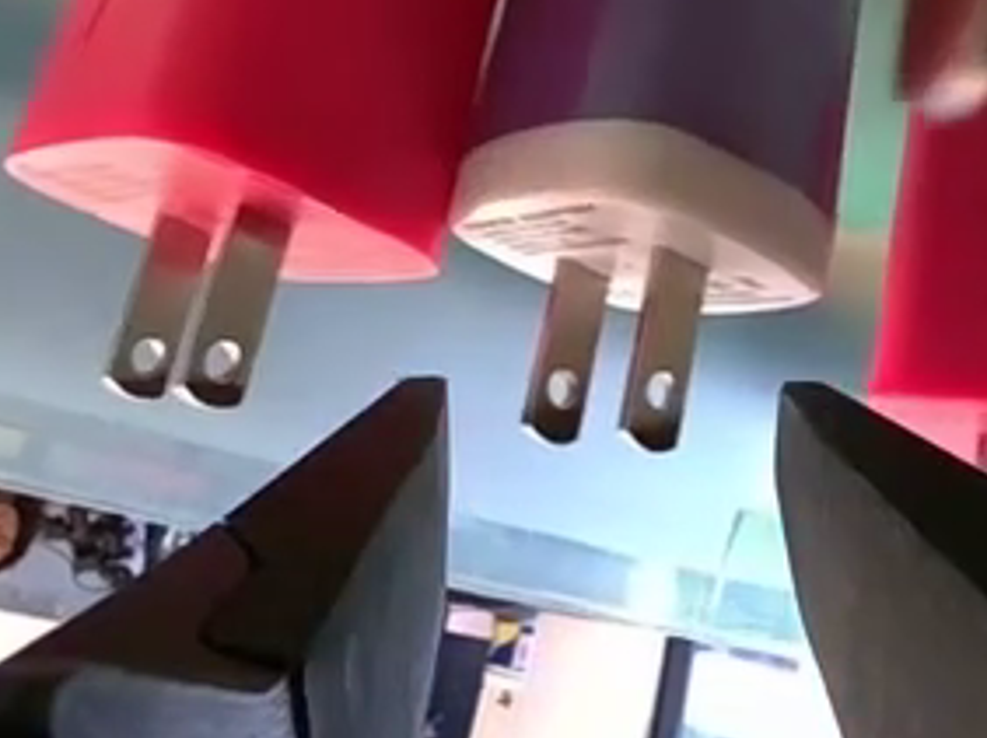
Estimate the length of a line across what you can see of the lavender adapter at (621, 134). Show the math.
Physical size ~ 3.4 cm
Edges: (473, 118), (842, 160)
Size in pixels = sqrt((842 - 473)**2 + (160 - 118)**2) = 371 px
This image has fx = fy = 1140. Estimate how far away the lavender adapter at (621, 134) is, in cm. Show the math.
Distance from the camera = focal length * physical size / size in pixels = 1140 * 3.4 / 371 = 10.4 cm
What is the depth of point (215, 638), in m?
0.06
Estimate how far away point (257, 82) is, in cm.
9.2
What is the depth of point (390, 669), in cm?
6.2
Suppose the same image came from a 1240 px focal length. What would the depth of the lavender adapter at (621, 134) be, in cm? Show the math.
Distance from the camera = focal length * physical size / size in pixels = 1240 * 3.4 / 371 = 11.4 cm
